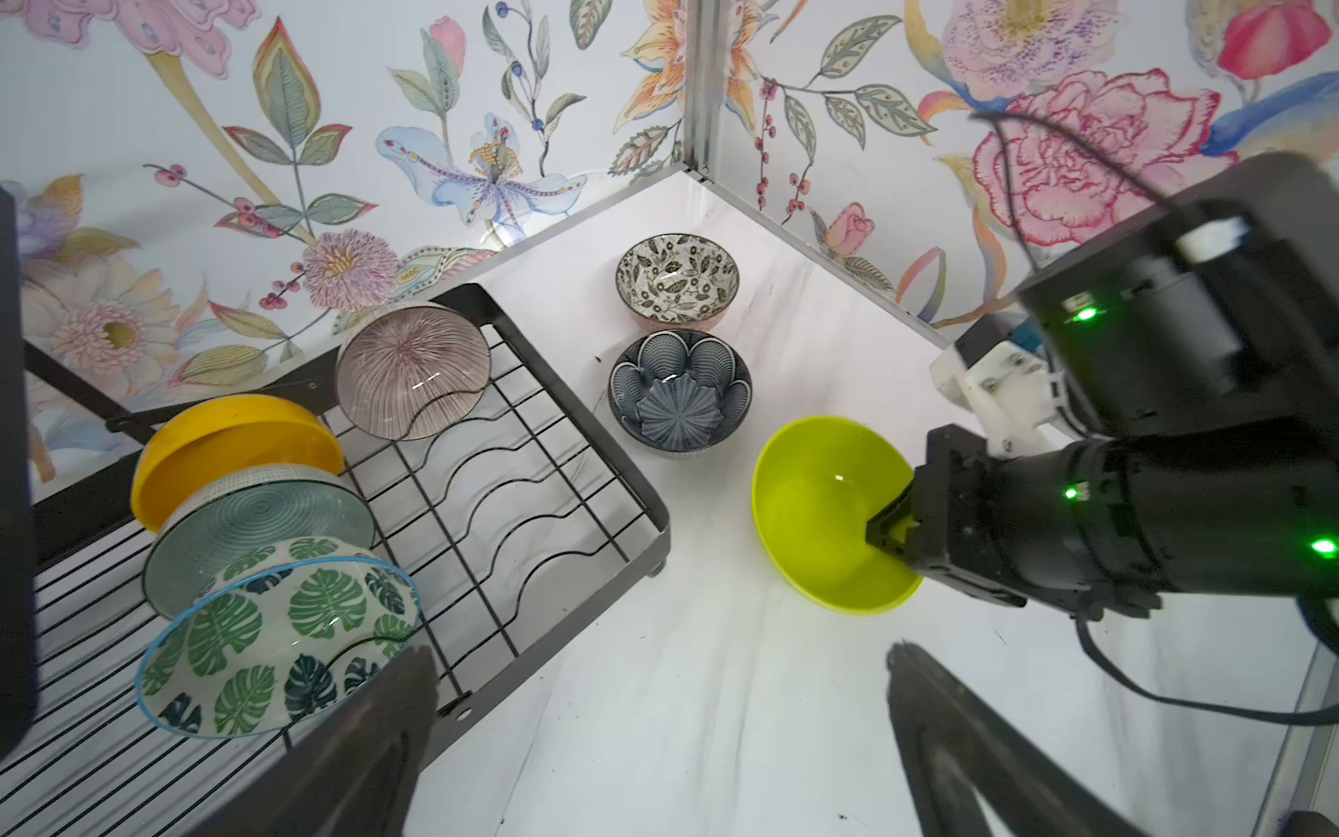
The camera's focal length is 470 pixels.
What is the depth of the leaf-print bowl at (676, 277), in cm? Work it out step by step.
Actual span: about 12.0 cm
Opposite edges: (615, 281), (738, 281)
Apparent span = 738 - 615 = 123 px
Distance = focal length * actual span / apparent span = 470 * 12.0 / 123 = 45.9 cm
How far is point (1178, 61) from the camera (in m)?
0.314
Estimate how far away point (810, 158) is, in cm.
56.6
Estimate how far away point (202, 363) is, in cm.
44.9
